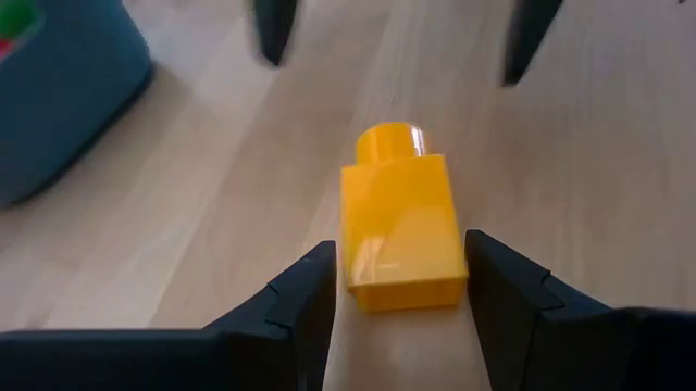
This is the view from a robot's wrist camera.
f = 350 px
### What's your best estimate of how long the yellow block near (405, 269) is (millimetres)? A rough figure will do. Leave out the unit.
57

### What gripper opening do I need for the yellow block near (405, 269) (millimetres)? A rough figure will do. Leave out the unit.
31

